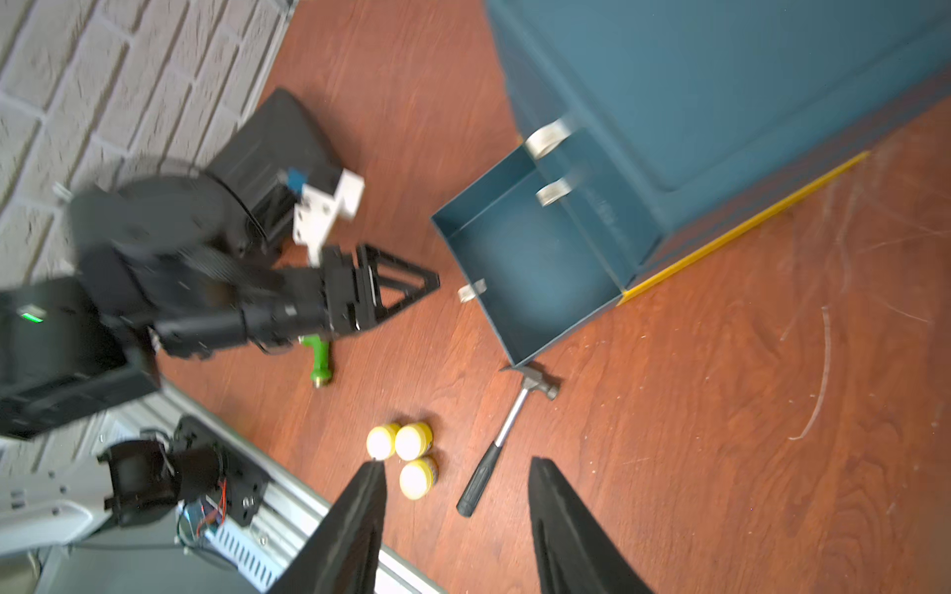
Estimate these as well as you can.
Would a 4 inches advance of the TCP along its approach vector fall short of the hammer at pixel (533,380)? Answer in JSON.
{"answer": true}
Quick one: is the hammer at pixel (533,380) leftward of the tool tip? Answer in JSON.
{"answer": false}
